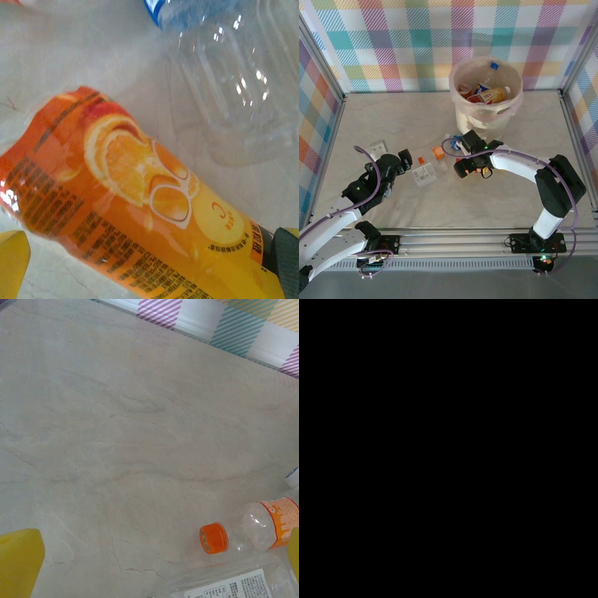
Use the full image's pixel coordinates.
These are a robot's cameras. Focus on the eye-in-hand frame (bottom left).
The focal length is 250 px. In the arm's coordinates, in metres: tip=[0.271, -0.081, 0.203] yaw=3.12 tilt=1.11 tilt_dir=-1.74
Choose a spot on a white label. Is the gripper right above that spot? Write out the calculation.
White label: pixel (235, 586)
Spot straight below the gripper: (110, 594)
Error right in the picture ≈ 0.106 m
Error up in the picture ≈ 0.003 m
Picture right, in the arm's axes = (cos(yaw), sin(yaw)) = (cos(3.12), sin(3.12)) = (-1.000, 0.022)
Picture up, in the arm's axes = (-sin(yaw), cos(yaw)) = (-0.022, -1.000)
Move = error right × picture right + error up × picture up = 0.106 × (-1.000, 0.022) + 0.003 × (-0.022, -1.000) = (-0.106, -0.001) m
Goal = tip + move = (0.271, -0.081) + (-0.106, -0.001) = (0.165, -0.082) m
Distance to move = √((-0.106)² + (-0.001)²) = 0.106 m
Lined up (within 0.02 m)? 0.106 ≥ 0.02, so no
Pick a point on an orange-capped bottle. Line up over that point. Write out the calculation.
Orange-capped bottle: pixel (260, 526)
Spot straight below the gripper: (110, 594)
Error right in the picture ≈ 0.144 m
Error up in the picture ≈ 0.060 m
Picture right, in the arm's axes = (cos(yaw), sin(yaw)) = (cos(3.12), sin(3.12)) = (-1.000, 0.022)
Picture up, in the arm's axes = (-sin(yaw), cos(yaw)) = (-0.022, -1.000)
Move = error right × picture right + error up × picture up = 0.144 × (-1.000, 0.022) + 0.060 × (-0.022, -1.000) = (-0.145, -0.057) m
Goal = tip + move = (0.271, -0.081) + (-0.145, -0.057) = (0.126, -0.138) m
Distance to move = √((-0.145)² + (-0.057)²) = 0.156 m
Lined up before the move (within 0.02 m)? 0.156 ≥ 0.02, so no
